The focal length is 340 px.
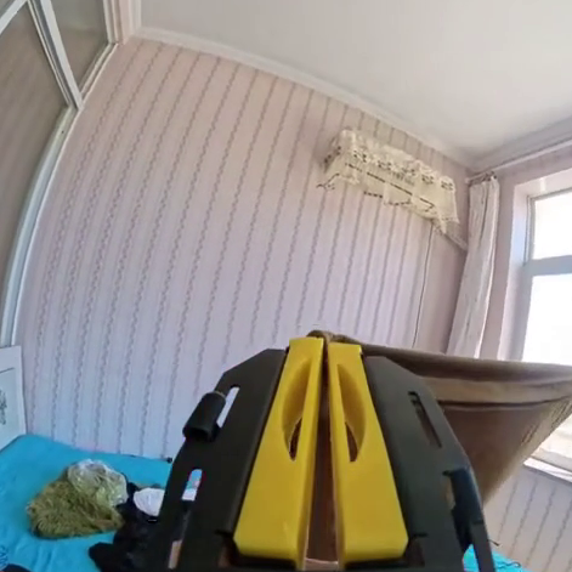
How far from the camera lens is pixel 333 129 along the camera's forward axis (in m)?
2.28

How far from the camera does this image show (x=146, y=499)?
1.21 m

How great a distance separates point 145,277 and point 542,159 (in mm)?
2791

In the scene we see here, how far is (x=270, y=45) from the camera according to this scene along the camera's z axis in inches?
77.85

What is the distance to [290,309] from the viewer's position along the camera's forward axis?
83.85 inches

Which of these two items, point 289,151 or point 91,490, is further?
point 289,151

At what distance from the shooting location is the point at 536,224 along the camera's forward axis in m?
2.20

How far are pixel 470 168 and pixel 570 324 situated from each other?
1596 mm

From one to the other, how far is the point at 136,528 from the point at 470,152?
3329 millimetres

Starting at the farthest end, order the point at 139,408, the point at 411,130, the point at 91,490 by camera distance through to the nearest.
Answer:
the point at 411,130 → the point at 139,408 → the point at 91,490

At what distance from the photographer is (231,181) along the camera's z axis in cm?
204.2

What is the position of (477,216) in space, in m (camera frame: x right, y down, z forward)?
(1.503, -0.596, 2.443)

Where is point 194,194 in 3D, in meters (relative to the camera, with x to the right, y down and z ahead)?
(-0.536, -0.538, 1.968)

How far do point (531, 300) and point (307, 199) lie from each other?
5.752 ft

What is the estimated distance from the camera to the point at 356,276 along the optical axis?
2.27 meters

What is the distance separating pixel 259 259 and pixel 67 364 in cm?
126.5

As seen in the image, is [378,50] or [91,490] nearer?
[91,490]

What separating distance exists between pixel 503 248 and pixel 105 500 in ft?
9.32

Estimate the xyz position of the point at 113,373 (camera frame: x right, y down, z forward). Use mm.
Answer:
(-978, 455, 1758)

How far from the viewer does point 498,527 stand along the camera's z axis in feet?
5.11

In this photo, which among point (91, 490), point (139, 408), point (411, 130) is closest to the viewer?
point (91, 490)

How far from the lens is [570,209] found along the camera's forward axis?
1.93 metres

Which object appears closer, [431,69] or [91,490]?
[91,490]
